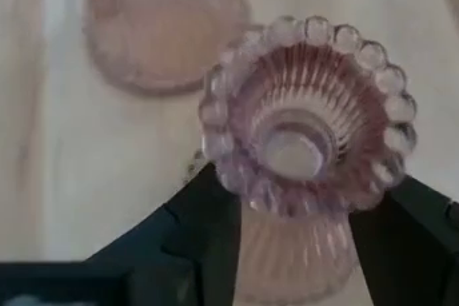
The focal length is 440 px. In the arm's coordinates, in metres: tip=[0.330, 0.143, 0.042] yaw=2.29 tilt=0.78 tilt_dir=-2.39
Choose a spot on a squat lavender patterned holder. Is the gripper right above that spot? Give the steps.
Squat lavender patterned holder: pixel (308, 107)
Spot straight below the gripper: (301, 171)
Gap right in the image ≈ 0.001 m
Gap up in the image ≈ 0.007 m
Image right, in the arm's axes = (cos(yaw), sin(yaw)) = (cos(2.29), sin(2.29)) = (-0.659, 0.752)
Image up, in the arm's axes = (-sin(yaw), cos(yaw)) = (-0.752, -0.659)
Move = gap right * image right + gap up * image up = 0.001 * (-0.659, 0.752) + 0.007 * (-0.752, -0.659) = (-0.006, -0.004) m
Goal = tip + move = (0.330, 0.143) + (-0.006, -0.004) = (0.324, 0.139) m
Distance to move = sqrt((-0.006)^2 + (-0.004)^2) = 0.007 m
Lined up (within 0.02 m)? 0.007 < 0.02, so yes
